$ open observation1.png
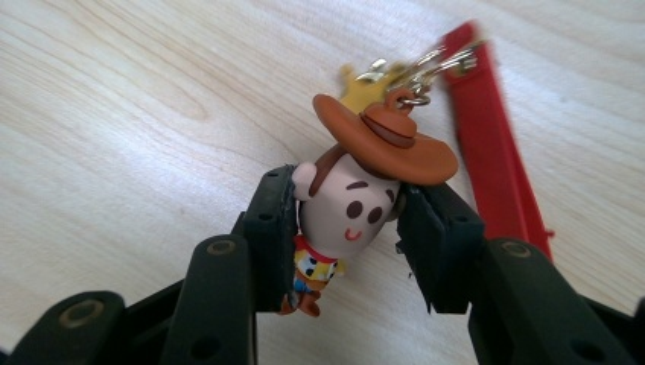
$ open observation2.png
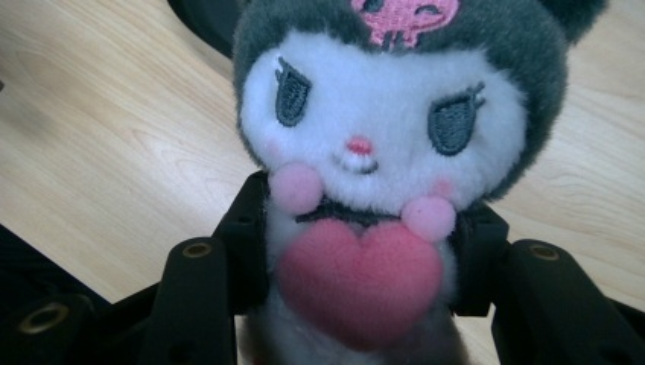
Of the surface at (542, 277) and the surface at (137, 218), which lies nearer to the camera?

The surface at (542, 277)

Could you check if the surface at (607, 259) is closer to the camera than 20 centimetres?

No

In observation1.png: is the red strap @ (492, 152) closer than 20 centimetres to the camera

Yes

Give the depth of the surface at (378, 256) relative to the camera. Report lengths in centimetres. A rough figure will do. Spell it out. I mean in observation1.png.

Fourteen centimetres

